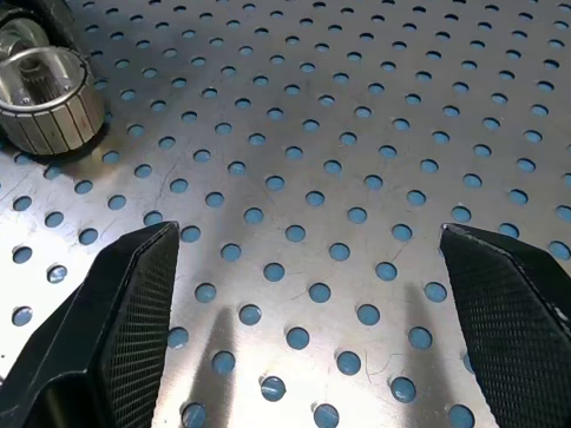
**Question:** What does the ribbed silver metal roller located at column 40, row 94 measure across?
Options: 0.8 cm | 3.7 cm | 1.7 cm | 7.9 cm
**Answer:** 3.7 cm

